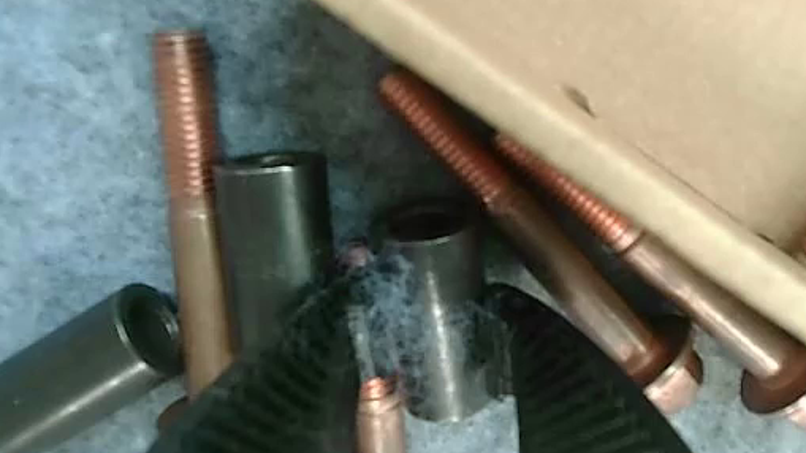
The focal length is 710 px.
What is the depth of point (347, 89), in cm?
11.9
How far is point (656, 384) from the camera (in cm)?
11.6
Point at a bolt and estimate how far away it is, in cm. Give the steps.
Position in the image: (659, 357)
Endpoints: (385, 76), (697, 389)
Apparent size = sqrt((697 - 385)^2 + (389 - 76)^2) = 442 px
Physical size: about 7.3 cm
Distance = focal length * physical size / apparent size = 710 * 7.3 / 442 = 11.7 cm
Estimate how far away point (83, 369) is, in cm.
11.5
